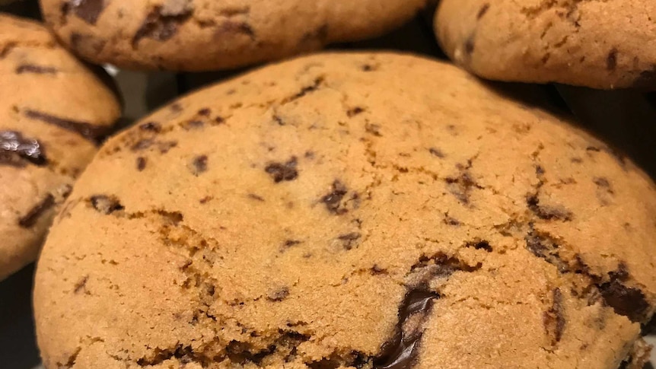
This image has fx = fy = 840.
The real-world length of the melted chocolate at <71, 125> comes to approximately 1.2 centimetres.
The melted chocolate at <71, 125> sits 11.9 centimetres from the camera.
